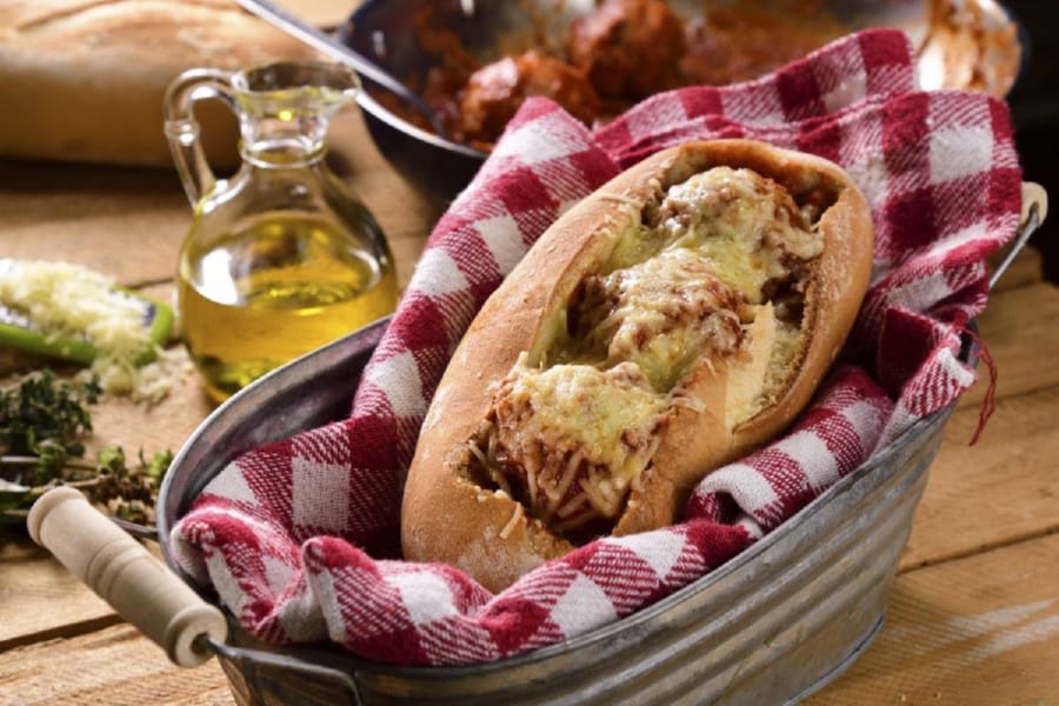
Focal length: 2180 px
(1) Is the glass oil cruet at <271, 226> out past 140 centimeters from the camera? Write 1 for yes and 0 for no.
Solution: 0
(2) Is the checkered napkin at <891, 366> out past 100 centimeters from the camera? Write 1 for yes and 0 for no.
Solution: 0
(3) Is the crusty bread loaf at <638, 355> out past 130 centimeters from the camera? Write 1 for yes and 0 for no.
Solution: 0
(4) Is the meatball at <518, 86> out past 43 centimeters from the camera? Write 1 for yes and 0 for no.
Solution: 1
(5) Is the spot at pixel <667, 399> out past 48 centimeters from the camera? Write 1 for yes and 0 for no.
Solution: 1
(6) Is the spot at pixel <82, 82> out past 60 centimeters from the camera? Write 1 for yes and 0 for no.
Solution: 1
